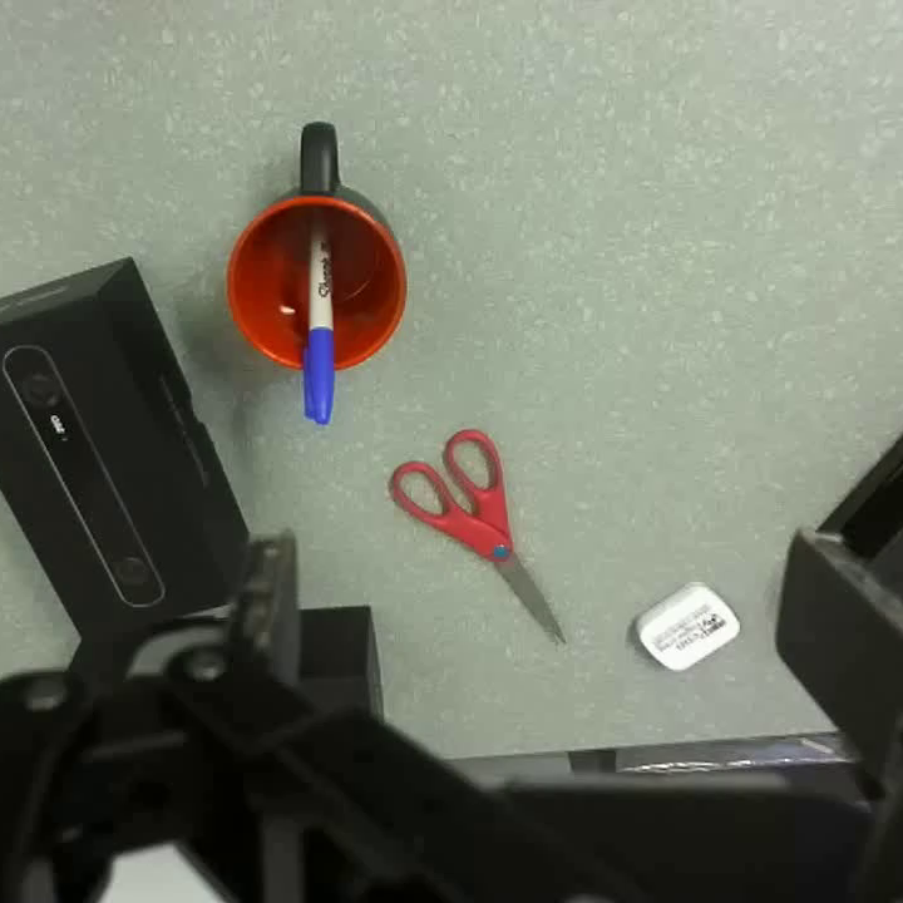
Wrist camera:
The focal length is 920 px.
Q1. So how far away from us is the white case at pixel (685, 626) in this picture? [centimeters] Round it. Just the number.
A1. 62

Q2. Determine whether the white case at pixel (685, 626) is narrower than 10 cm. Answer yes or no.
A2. Yes

